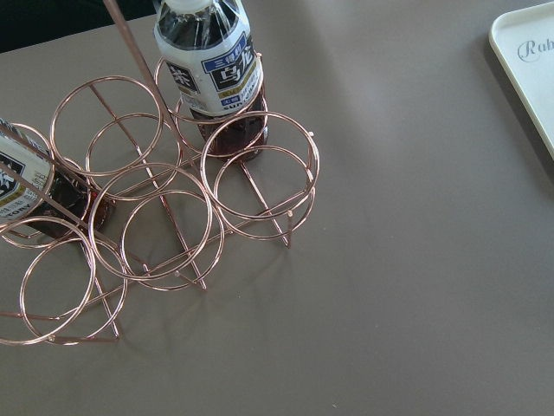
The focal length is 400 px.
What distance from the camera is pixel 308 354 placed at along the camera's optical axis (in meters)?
0.361

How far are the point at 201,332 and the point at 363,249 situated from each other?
0.172 meters

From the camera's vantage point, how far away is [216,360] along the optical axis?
14.23 inches

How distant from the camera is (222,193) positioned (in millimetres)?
411

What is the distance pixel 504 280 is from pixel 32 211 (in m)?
0.405

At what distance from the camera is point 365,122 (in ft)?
1.417

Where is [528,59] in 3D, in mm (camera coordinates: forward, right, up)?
(449, 281, 169)

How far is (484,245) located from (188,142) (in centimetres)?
31.6

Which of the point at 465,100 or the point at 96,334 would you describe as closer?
the point at 96,334

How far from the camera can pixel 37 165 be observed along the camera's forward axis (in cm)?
28.2

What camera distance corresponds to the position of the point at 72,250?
1.304 ft

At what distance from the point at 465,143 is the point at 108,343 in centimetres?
40.3

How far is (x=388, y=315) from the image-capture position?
1.212 feet

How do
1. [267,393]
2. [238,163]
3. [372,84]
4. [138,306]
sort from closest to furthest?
[267,393], [138,306], [238,163], [372,84]

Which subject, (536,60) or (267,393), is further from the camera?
(536,60)

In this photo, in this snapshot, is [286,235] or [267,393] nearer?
[267,393]

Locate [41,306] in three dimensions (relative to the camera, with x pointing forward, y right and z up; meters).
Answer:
(0.381, -0.224, -0.091)

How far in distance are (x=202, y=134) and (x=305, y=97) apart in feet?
0.455

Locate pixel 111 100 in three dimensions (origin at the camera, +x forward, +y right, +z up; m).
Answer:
(0.449, -0.185, 0.123)

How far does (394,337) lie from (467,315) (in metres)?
0.070

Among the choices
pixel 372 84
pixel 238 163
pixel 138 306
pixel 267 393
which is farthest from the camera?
pixel 372 84

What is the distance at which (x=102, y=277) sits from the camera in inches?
15.24

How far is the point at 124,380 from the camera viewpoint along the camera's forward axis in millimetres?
358
